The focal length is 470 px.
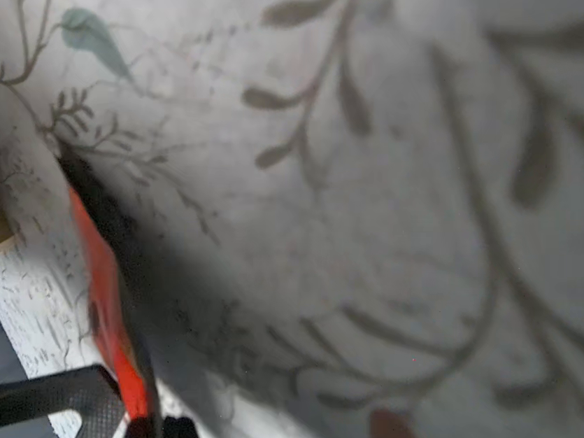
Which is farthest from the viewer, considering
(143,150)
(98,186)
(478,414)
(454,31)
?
(98,186)

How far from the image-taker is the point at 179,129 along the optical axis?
0.078 meters

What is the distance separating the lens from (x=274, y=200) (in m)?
0.070

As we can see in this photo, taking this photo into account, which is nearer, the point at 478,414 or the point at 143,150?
the point at 478,414

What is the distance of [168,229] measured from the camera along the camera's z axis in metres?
0.098

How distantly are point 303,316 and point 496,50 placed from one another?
0.047 meters

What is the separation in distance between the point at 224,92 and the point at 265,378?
0.184ft

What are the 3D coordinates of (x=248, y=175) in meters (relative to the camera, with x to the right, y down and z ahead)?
(-0.007, -0.006, 0.071)

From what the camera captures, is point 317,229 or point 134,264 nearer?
point 317,229

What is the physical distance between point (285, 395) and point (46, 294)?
0.195m

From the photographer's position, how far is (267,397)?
10.1cm

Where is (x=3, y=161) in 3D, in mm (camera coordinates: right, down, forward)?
(-125, -23, 180)

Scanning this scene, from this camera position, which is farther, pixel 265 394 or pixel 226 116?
pixel 265 394

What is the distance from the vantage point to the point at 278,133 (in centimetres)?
6.3

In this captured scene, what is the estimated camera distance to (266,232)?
0.075 meters

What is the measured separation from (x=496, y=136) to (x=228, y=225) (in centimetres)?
4.5

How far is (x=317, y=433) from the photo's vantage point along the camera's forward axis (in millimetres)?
93

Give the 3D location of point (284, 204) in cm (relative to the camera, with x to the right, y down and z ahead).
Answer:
(-0.2, -0.2, 6.9)

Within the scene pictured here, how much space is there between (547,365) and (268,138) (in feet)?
0.120

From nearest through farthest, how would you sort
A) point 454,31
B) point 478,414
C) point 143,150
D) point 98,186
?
point 454,31, point 478,414, point 143,150, point 98,186

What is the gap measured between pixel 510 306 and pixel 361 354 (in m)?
0.025

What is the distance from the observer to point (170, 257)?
4.03 inches

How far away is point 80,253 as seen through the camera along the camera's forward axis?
0.152 m
